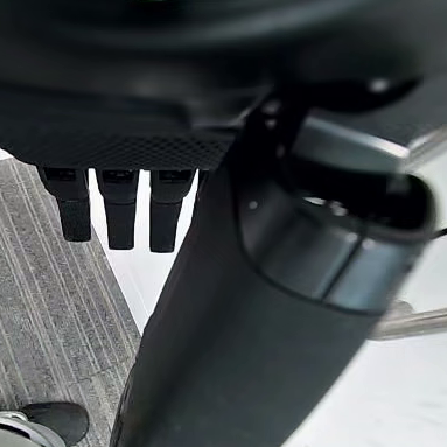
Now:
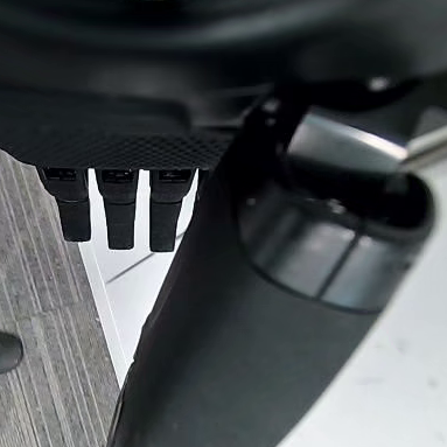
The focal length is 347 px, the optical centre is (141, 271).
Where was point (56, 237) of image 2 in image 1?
[104, 296]
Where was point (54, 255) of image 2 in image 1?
[105, 313]
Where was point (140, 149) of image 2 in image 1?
on the gripper
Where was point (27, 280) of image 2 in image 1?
[83, 341]
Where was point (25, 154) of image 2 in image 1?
on the gripper
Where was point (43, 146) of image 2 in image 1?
on the gripper
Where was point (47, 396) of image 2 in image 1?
out of view
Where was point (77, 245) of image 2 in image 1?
[125, 301]
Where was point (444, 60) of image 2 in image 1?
on the gripper
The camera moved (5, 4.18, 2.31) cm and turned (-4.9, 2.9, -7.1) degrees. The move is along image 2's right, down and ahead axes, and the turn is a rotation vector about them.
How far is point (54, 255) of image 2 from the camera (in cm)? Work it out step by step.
Same point in image 1: (105, 313)
Lens distortion: small
Without the rotation = (105, 313) rotated by (4.9, -2.9, 7.1) degrees = (84, 278)
Disparity in x = 84 - 54 = 30 px
Pixels from centre = 84 - 141 = -57 px
Depth = (focal length * move right - pixels from centre * move ahead) / disparity = (347 * 5 - (-57) * 2.31) / 30 = (1735 - (-131.67)) / 30 = 1866.67 / 30 = 62.2 cm
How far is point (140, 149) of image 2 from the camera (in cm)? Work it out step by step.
Same point in image 1: it moves with the camera, so can't triangulate
Depth: about 7.7 cm
